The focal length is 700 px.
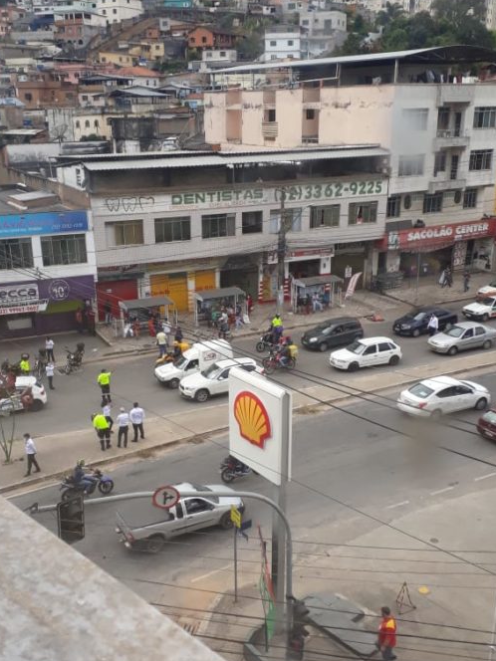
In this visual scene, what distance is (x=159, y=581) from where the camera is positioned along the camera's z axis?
13.2 metres

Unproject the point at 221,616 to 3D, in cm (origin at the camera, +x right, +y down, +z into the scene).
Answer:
(-47, 514, 1229)

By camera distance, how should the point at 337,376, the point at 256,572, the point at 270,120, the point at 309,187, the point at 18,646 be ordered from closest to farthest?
1. the point at 18,646
2. the point at 256,572
3. the point at 337,376
4. the point at 309,187
5. the point at 270,120

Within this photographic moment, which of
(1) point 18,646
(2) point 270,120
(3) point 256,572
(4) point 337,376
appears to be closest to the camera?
(1) point 18,646

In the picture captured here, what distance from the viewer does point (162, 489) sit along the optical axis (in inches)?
324

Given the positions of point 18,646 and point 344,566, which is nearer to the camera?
point 18,646

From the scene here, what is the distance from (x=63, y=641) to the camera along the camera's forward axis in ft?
8.25

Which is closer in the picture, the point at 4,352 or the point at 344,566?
the point at 344,566

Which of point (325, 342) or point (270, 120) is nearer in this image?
point (325, 342)

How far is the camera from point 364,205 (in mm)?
35898

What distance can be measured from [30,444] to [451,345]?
16.9m

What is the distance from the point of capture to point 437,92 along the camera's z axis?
3742 centimetres

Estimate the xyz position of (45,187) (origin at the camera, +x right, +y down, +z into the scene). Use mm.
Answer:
(-10363, -7297, 35484)

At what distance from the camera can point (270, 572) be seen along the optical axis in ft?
40.5

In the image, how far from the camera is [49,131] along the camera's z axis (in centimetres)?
5830

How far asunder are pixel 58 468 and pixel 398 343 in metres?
16.0

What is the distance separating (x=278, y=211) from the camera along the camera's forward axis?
3316 cm

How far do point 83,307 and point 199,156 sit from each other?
1039cm

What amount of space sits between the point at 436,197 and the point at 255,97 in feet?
45.7

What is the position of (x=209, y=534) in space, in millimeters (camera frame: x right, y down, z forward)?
(-844, 4487, 15153)

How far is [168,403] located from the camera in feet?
73.4

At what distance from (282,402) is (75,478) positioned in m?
7.03

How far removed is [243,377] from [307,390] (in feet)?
38.6
